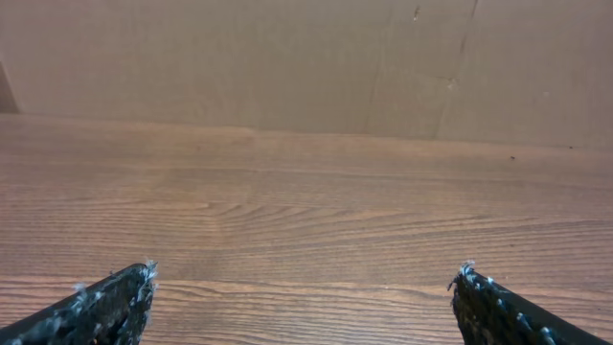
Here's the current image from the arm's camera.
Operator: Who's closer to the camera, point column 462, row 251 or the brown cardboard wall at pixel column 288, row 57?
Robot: point column 462, row 251
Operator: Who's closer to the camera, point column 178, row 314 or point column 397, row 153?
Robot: point column 178, row 314
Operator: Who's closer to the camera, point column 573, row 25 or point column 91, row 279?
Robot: point column 91, row 279
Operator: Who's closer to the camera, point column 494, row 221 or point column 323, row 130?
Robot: point column 494, row 221
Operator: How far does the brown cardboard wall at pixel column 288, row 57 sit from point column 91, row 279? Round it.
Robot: 17 inches
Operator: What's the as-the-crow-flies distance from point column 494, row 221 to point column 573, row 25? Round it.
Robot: 16 inches
